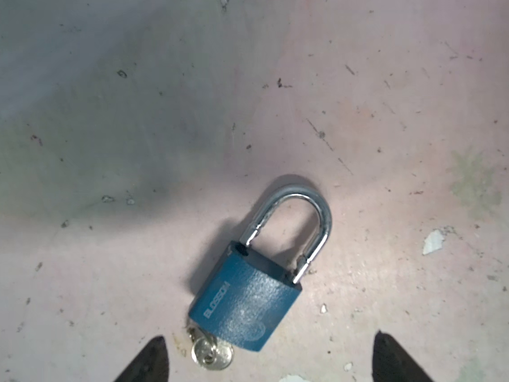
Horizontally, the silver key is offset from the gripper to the left.
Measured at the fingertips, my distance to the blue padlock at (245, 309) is 1.3 inches.
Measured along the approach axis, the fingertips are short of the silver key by 1.4 inches.
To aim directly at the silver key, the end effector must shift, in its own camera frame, down.
